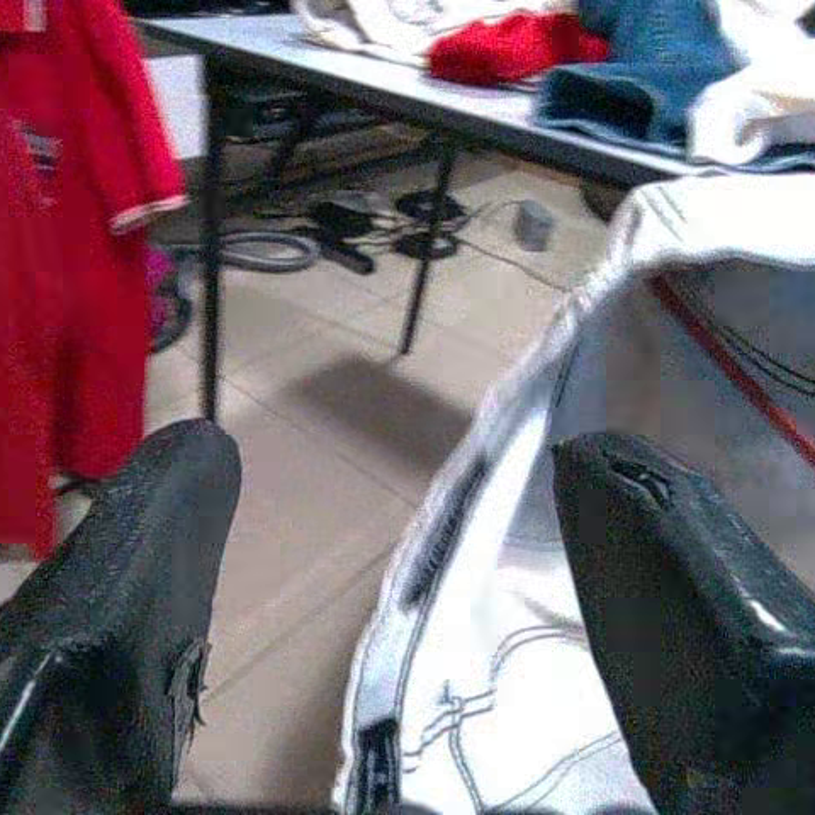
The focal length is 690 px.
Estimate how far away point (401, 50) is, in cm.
73.3
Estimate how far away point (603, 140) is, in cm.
54.1
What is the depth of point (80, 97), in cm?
66.9
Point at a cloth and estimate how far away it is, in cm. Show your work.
Location: (513, 50)
Edge pixels: (430, 65), (588, 32)
Span in pixels = sqrt((588 - 430)^2 + (65 - 32)^2) = 161 px
Physical span ≈ 15.1 cm
Distance from the camera = focal length * physical span / span in pixels = 690 * 15.1 / 161 = 64.7 cm
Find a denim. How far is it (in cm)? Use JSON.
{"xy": [630, 101], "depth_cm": 53.6}
